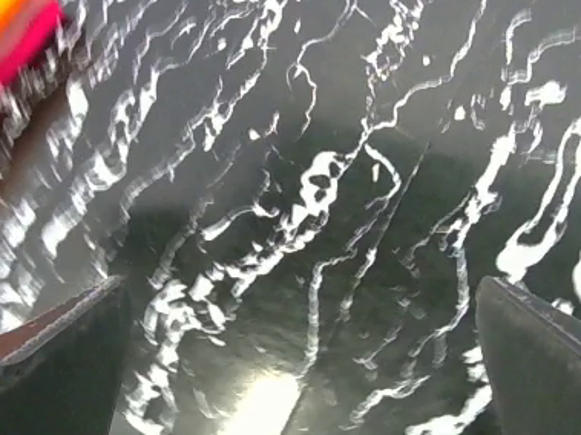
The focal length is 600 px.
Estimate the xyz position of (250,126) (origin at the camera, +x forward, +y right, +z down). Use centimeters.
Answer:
(41.5, -2.7, -6.3)

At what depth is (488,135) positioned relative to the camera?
1.188 feet

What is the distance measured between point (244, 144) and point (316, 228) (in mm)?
84

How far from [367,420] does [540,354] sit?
22.0cm

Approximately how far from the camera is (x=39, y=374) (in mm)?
100

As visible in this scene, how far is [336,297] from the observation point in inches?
13.62

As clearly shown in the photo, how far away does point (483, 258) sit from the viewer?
33.1 centimetres

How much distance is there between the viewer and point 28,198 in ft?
1.457

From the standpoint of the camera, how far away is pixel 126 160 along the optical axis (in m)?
0.433

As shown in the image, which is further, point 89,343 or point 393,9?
point 393,9

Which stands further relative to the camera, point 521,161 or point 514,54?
point 514,54

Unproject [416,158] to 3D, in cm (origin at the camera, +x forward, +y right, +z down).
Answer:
(36.9, 7.8, -3.6)

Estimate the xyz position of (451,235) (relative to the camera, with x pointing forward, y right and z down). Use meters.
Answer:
(0.342, 0.092, 0.010)

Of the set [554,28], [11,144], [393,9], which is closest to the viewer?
[554,28]

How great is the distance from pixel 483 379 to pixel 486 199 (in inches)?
4.04

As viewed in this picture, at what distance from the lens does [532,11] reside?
391 mm

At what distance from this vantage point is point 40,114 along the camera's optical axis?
478 mm

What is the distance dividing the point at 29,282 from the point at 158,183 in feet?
0.360

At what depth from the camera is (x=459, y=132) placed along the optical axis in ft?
1.207

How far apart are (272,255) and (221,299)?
0.133 feet

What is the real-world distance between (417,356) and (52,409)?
0.244 m

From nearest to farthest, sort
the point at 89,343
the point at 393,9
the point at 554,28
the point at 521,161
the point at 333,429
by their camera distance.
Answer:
1. the point at 89,343
2. the point at 333,429
3. the point at 521,161
4. the point at 554,28
5. the point at 393,9

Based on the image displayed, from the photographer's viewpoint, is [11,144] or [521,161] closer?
[521,161]
